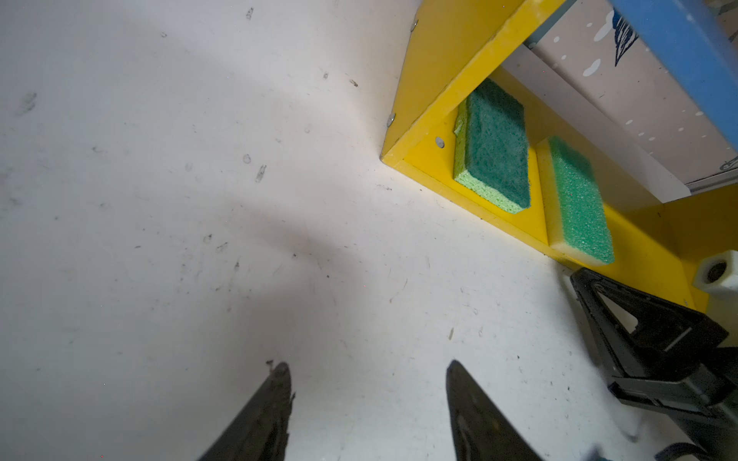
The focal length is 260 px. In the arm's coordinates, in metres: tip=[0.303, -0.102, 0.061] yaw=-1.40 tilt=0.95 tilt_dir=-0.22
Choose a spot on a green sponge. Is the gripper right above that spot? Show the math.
Green sponge: at (580, 237)
Spot straight below the gripper: (323, 361)
Error right in the picture: about 0.225 m
Error up in the picture: about 0.089 m
Picture right, in the arm's axes = (cos(yaw), sin(yaw)) = (cos(-1.40), sin(-1.40)) = (0.170, -0.985)
Picture up, in the arm's axes = (-sin(yaw), cos(yaw)) = (0.985, 0.170)
Move = error right * picture right + error up * picture up = 0.225 * (0.170, -0.985) + 0.089 * (0.985, 0.170) = (0.126, -0.206) m
New position = tip + move = (0.303, -0.102) + (0.126, -0.206) = (0.429, -0.308) m
Length of the move = sqrt(0.126^2 + (-0.206)^2) = 0.241 m
Lined up (within 0.02 m)? 0.241 >= 0.02, so no
